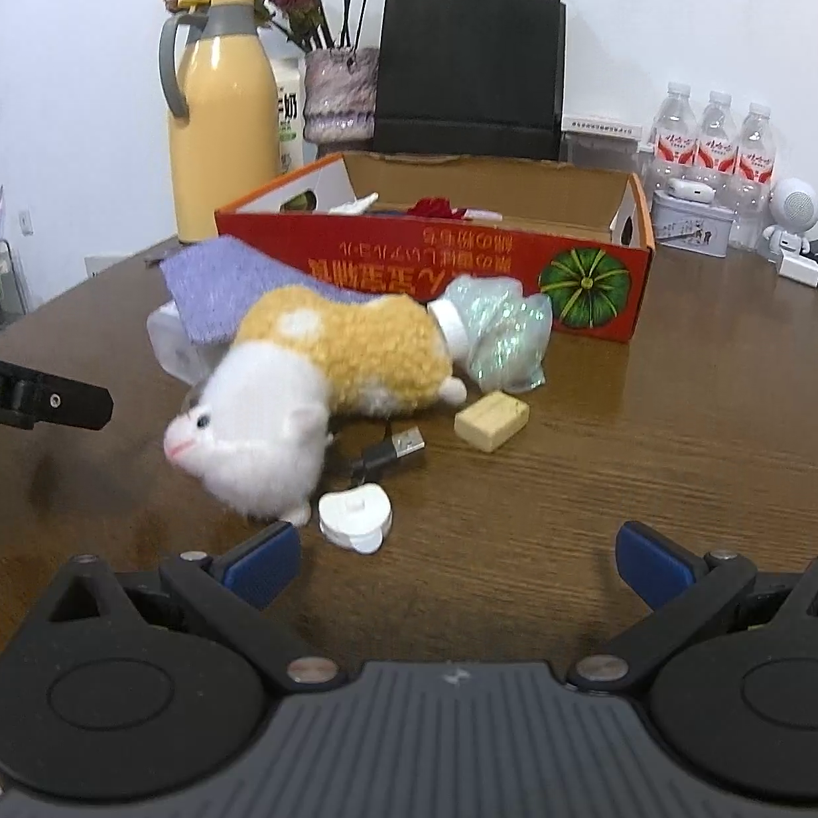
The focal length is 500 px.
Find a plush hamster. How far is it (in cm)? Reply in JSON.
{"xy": [316, 385], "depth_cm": 18.9}
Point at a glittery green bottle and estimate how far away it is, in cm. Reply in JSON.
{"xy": [501, 340], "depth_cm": 23.8}
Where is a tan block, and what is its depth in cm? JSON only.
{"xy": [491, 419], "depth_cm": 22.5}
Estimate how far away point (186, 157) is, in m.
0.44
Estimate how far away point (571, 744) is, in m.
0.04
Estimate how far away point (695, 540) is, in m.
0.18
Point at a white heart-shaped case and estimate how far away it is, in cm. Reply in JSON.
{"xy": [355, 511], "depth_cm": 17.7}
